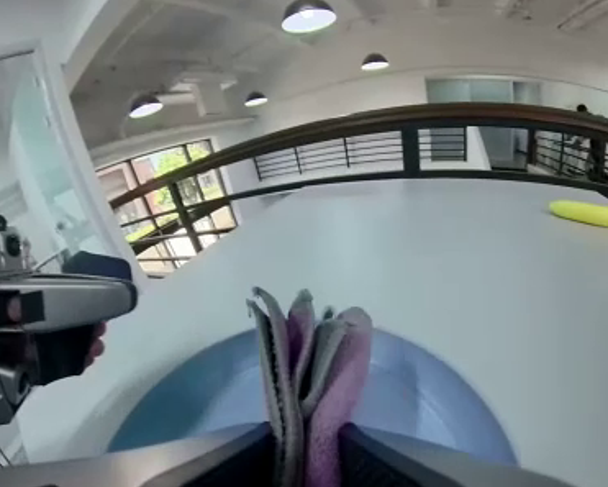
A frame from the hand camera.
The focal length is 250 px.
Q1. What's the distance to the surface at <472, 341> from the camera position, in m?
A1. approximately 0.18 meters

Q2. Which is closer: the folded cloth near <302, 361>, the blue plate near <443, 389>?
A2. the folded cloth

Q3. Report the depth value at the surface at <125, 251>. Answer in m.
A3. approximately 1.86 meters

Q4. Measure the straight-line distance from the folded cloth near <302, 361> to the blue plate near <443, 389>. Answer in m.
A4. approximately 0.10 meters

